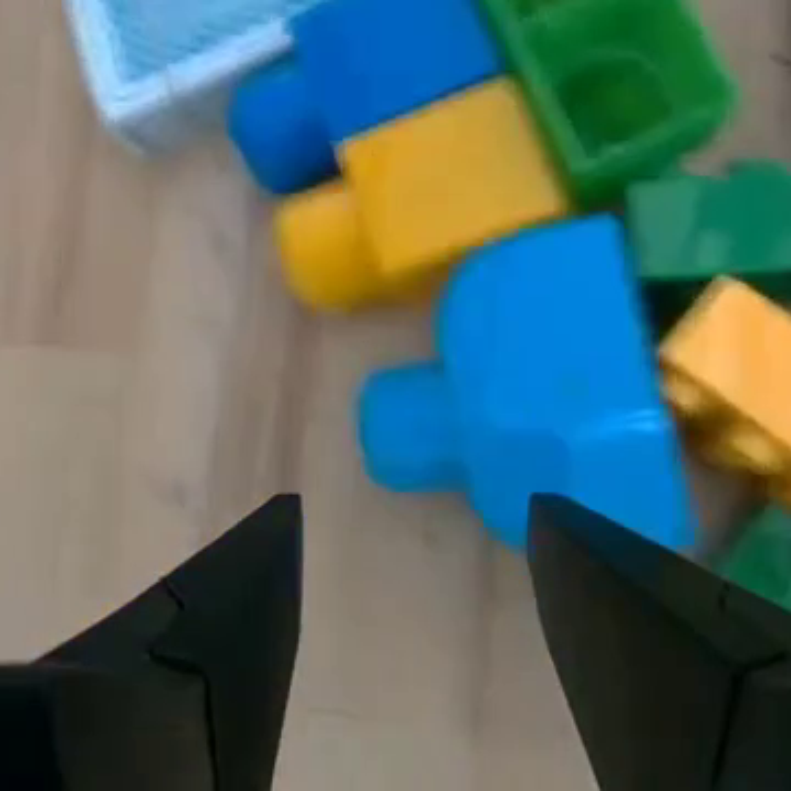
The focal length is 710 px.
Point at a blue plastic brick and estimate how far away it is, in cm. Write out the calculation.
Position in the image: (521, 418)
Edges: (363, 455), (655, 376)
Span in the image = sqrt((655 - 363)**2 + (455 - 376)**2) = 302 px
Physical span ~ 5.7 cm
Depth = focal length * physical span / span in the image = 710 * 5.7 / 302 = 13.4 cm
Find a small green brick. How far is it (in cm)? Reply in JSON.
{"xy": [785, 561], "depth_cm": 12.9}
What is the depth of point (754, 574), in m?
0.13
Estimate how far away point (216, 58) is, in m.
0.17
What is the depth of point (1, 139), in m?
0.20
